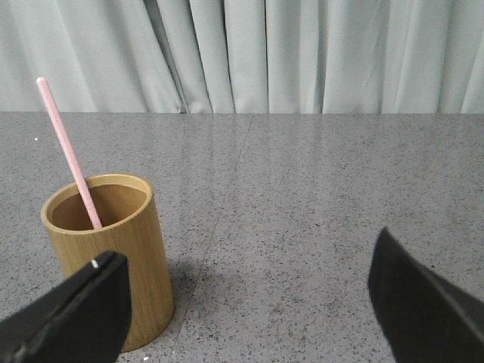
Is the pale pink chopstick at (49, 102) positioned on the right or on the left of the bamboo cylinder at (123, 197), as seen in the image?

left

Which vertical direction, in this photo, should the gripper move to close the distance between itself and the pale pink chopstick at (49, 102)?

up

